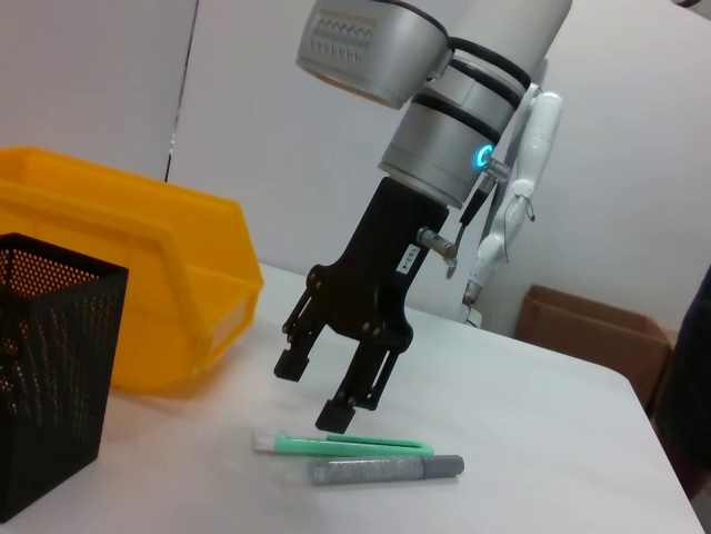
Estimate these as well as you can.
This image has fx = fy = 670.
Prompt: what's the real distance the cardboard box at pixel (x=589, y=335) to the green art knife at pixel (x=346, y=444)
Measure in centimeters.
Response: 211.1 cm

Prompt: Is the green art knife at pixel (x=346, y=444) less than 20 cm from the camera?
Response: no

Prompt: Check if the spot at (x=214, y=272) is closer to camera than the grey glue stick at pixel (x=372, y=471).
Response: no

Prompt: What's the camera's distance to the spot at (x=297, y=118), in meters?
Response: 0.810 m

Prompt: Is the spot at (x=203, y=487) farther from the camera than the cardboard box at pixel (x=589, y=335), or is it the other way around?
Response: the cardboard box at pixel (x=589, y=335)

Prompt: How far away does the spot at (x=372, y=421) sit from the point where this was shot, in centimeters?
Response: 49.7 cm

